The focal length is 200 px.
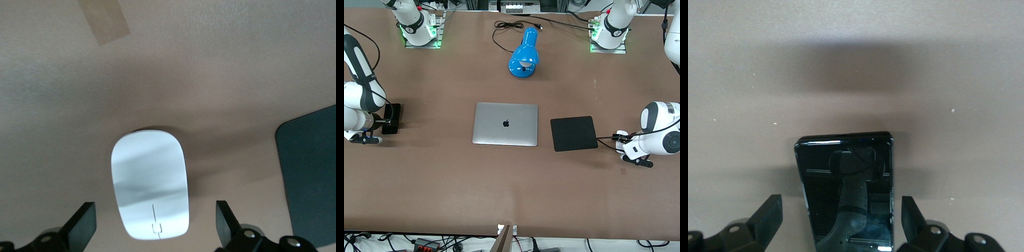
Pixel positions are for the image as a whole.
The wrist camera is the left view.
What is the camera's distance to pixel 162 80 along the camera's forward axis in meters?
0.15

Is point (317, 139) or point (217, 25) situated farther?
point (317, 139)

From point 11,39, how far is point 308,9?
20.5 centimetres

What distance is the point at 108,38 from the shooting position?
141mm

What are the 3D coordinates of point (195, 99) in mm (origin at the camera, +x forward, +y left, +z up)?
(159, -20, 23)

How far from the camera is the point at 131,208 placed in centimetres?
17.6

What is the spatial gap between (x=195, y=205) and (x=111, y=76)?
14.0cm

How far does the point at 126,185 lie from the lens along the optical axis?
6.65 inches

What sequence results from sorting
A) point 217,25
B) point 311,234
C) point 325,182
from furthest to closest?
point 311,234
point 325,182
point 217,25

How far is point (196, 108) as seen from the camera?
6.39 inches

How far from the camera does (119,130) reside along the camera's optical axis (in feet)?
0.55

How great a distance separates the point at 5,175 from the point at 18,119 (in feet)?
0.19

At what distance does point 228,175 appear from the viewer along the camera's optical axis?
18.6 cm

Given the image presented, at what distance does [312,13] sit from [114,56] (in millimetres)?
141

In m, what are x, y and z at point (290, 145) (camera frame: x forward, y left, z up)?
(0.177, -0.105, -0.015)

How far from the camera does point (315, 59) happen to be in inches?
5.98

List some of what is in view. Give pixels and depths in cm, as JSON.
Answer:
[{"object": "mouse", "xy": [150, 190], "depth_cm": 17.1}]
